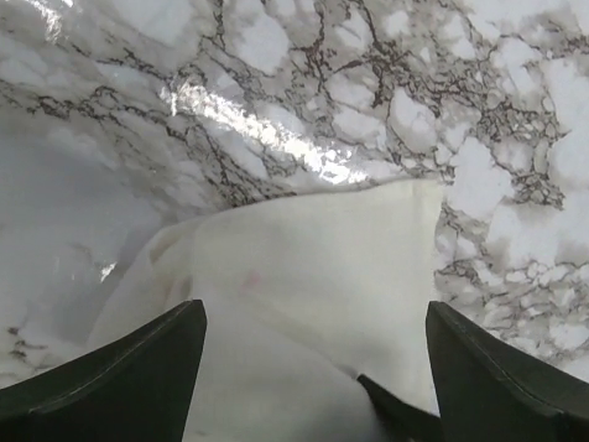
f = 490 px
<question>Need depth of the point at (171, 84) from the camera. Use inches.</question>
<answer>Approximately 7.4 inches.</answer>
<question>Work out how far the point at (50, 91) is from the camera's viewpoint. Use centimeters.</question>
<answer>That's 17.1 centimeters.</answer>
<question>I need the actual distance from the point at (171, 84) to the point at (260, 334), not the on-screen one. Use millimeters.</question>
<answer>About 117 millimeters.</answer>
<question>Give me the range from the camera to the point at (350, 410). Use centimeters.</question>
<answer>24.6 centimeters from the camera.</answer>
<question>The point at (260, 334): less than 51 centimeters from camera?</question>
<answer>yes</answer>
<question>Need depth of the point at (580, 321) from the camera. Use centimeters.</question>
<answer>Depth: 40.4 centimeters.</answer>
